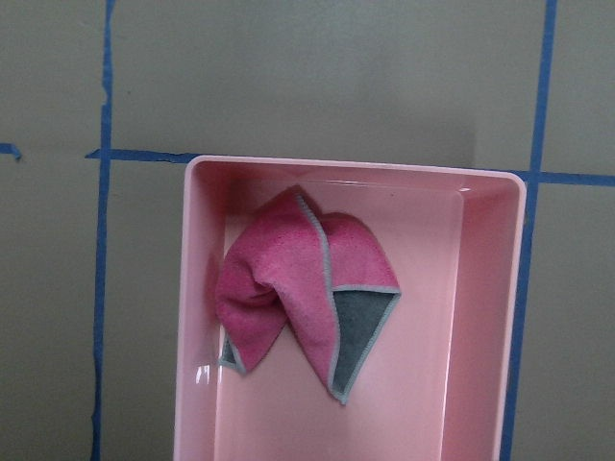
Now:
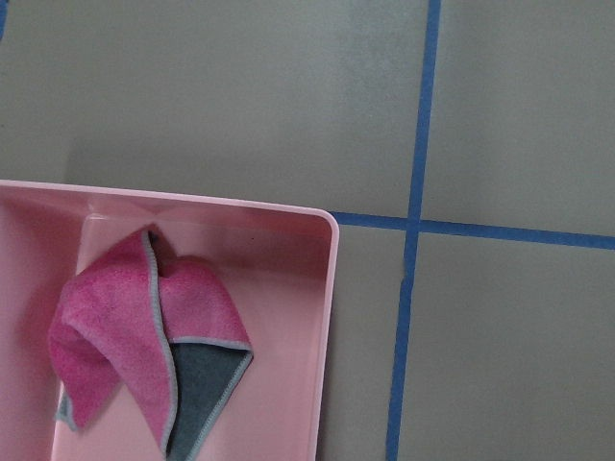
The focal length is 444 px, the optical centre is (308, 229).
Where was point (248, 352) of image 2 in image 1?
[396, 295]
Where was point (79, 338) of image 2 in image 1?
[260, 293]
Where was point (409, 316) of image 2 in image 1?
[533, 255]
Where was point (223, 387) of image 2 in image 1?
[374, 326]
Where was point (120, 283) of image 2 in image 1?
[297, 243]
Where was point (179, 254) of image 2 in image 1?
[324, 211]
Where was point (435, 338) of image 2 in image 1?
[554, 272]
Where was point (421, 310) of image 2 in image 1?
[542, 250]
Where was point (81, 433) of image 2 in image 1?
[244, 376]
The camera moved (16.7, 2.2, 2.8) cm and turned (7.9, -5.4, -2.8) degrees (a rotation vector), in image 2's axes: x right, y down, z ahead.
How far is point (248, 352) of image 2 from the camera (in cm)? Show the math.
Match in image 1: (396, 295)
Lens distortion: small
Corrected for the turn = (396, 295) rotated by (-7.9, 5.4, 2.8) degrees = (439, 367)
Shift in x = 439 - 248 = 191 px
Pixels from centre = 439 - 308 = 131 px
Depth = (focal length * move right - pixels from centre * move ahead) / shift = (444 * 16.7 - 131 * 2.8) / 191 = (7414.8 - 366.8) / 191 = 7048 / 191 = 36.9 cm
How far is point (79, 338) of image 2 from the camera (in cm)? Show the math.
Match in image 1: (260, 293)
Lens distortion: small
Corrected for the turn = (260, 293) rotated by (-7.9, 5.4, 2.8) degrees = (297, 355)
Shift in x = 297 - 79 = 218 px
Pixels from centre = 297 - 308 = -11 px
Depth = (focal length * move right - pixels from centre * move ahead) / shift = (444 * 16.7 - (-11) * 2.8) / 218 = (7414.8 - (-30.8)) / 218 = 7445.6 / 218 = 34.2 cm
